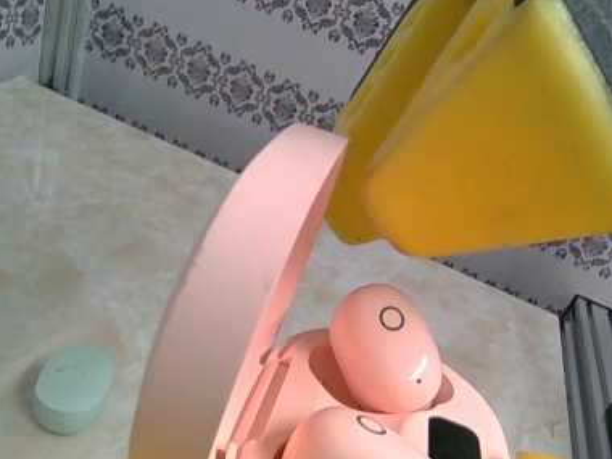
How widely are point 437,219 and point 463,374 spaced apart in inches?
19.75

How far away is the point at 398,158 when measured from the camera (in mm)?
91

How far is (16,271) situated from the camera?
0.504 metres

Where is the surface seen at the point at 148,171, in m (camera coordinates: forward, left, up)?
(0.707, 0.168, 0.062)

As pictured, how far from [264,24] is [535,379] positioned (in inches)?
19.83

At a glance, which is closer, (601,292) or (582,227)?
(582,227)

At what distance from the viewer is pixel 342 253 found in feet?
2.231

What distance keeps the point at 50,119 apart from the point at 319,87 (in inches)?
12.07

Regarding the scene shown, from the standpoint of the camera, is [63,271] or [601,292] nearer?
[63,271]

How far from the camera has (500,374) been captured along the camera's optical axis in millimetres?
578

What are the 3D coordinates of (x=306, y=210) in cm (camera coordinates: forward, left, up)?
(7.2, 0.0, 0.2)

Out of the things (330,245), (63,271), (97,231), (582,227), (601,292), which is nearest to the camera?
(582,227)

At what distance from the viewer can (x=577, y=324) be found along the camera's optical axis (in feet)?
2.353

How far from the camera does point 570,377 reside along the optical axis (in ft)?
2.053

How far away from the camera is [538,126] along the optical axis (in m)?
0.079

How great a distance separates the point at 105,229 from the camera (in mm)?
587

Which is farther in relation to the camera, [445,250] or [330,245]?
[330,245]

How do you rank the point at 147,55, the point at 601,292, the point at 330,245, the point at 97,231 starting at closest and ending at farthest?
the point at 97,231
the point at 330,245
the point at 601,292
the point at 147,55

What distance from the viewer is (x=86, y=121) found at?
759 millimetres

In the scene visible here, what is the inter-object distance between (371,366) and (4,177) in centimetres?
59.3

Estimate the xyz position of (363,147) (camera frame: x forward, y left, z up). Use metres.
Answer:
(0.132, -0.012, 0.017)
